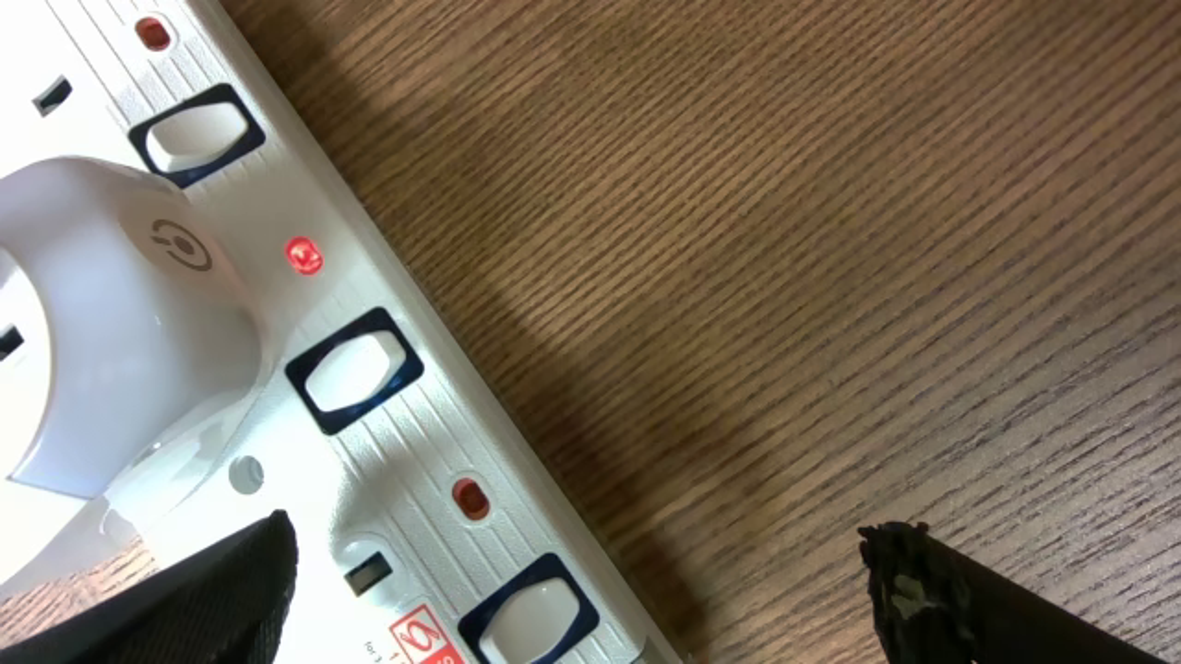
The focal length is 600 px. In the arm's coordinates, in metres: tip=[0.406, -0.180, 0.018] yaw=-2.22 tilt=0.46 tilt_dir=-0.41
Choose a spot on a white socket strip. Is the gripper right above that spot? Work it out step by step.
White socket strip: pixel (399, 469)
Spot straight below the gripper: (600, 502)
Error right in the image ≈ -0.034 m
Error up in the image ≈ 0.010 m
Image right, in the arm's axes = (cos(yaw), sin(yaw)) = (cos(-2.22), sin(-2.22)) = (-0.605, -0.797)
Image up, in the arm's axes = (-sin(yaw), cos(yaw)) = (0.797, -0.605)
Move = error right · image right + error up · image up = -0.034 · (-0.605, -0.797) + 0.010 · (0.797, -0.605) = (0.029, 0.021) m
Goal = tip + move = (0.406, -0.180) + (0.029, 0.021) = (0.435, -0.159) m
Distance to move = √(0.029² + 0.021²) = 0.036 m
Lined up (within 0.02 m)? 0.036 ≥ 0.02, so no
